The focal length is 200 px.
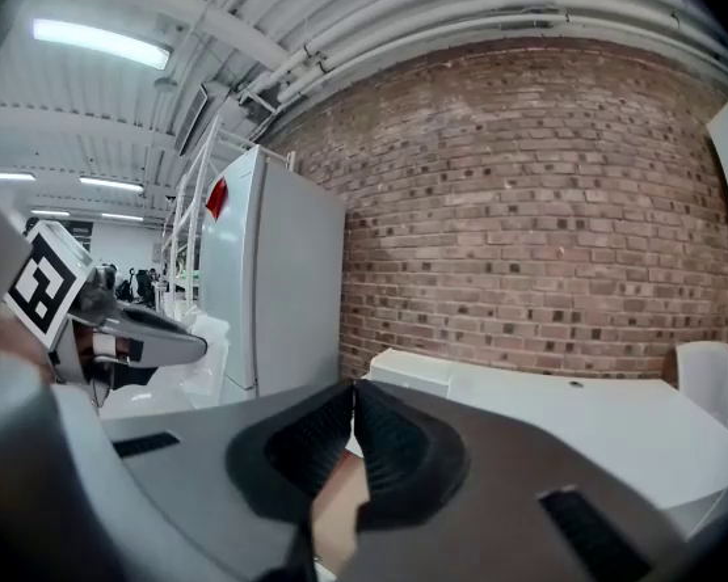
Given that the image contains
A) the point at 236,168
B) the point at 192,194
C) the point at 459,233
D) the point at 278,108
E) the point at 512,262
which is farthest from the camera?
the point at 192,194

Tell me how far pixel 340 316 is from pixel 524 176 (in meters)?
1.136

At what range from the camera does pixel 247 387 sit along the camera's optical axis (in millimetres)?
591

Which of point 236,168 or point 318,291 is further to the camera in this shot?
point 318,291

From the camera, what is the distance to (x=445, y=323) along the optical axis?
82.9cm

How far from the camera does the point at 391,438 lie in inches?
2.94

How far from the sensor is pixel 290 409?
7.1 cm

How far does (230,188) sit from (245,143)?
0.688 metres

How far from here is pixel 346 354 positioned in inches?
43.89

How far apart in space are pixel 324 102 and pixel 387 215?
124.8cm

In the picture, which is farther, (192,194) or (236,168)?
(192,194)

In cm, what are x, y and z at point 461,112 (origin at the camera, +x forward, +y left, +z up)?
(71.8, -49.5, 88.6)

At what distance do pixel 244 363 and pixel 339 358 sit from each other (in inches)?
24.49

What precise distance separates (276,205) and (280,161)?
2.943ft

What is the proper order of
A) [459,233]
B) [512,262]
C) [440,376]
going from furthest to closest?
[459,233] > [512,262] > [440,376]

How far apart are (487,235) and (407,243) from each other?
355 mm

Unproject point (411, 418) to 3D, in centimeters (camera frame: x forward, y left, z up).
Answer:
(6.8, -1.8, -4.9)

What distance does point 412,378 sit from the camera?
1.731 feet

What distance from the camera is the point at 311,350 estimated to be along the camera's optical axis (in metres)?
0.881

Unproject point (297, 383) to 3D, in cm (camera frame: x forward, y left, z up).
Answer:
(80.6, 29.1, -41.0)

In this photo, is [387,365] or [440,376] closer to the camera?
[440,376]

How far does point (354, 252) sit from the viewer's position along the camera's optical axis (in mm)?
1068

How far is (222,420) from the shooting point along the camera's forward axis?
0.054 m
